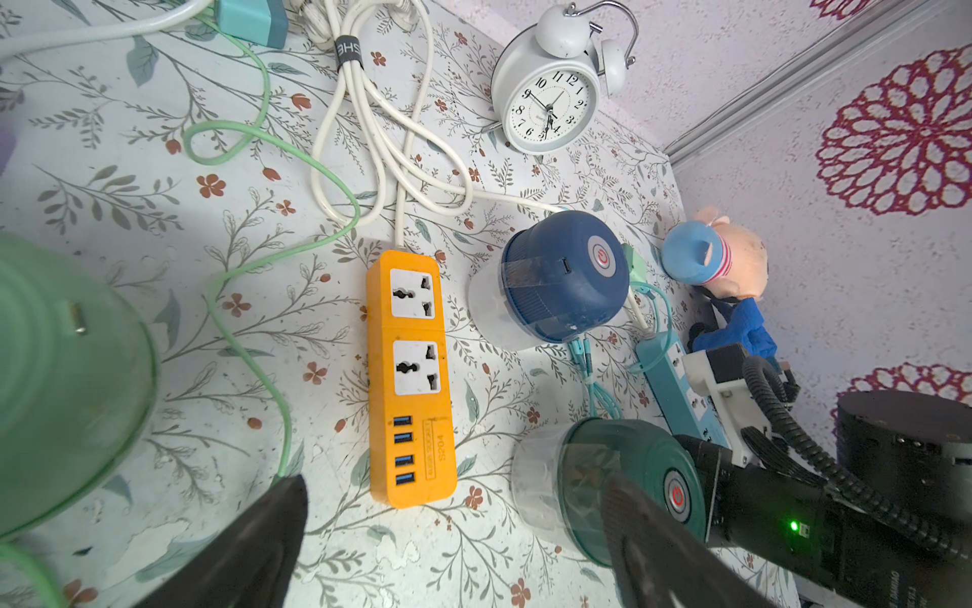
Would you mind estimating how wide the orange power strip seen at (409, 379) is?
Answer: 0.052 m.
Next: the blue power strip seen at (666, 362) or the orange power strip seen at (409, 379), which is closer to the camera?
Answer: The orange power strip.
